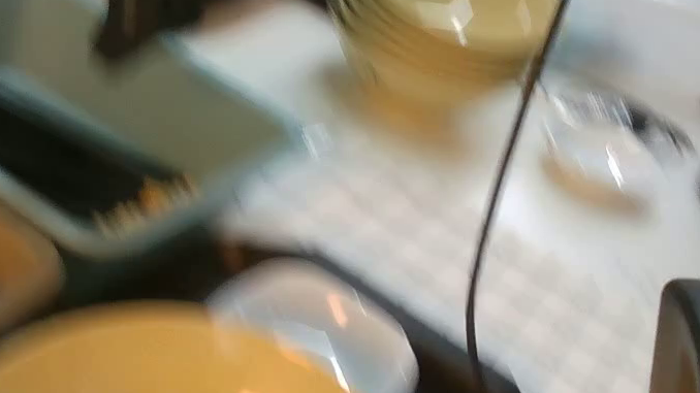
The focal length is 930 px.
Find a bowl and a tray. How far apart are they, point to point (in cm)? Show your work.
Bowl: pixel (286, 297), depth ≈ 64.0 cm
Tray: pixel (5, 261), depth ≈ 52.4 cm
Difference in the image plane ≈ 15.0 cm
Depth difference = 64.0 - 52.4 = 11.6 cm
Straight-line distance = √(difference in the image plane² + depth difference²) = √(15.0² + 11.6²) = 19.0 cm
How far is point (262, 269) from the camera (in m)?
0.661
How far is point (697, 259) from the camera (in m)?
0.886
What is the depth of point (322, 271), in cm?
68.4
